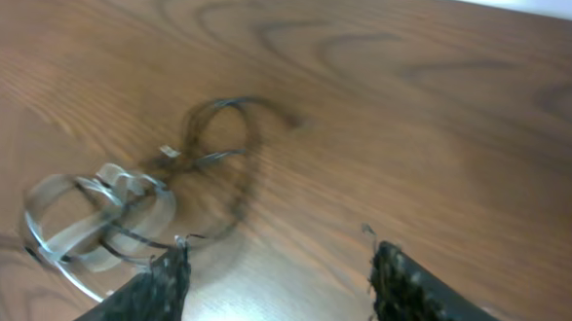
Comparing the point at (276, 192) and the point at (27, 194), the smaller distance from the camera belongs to the point at (276, 192).
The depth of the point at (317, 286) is 32.8 centimeters.
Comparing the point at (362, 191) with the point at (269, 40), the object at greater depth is the point at (269, 40).
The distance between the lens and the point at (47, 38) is 54.7 centimeters.
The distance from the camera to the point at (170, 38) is 46.9 centimeters.
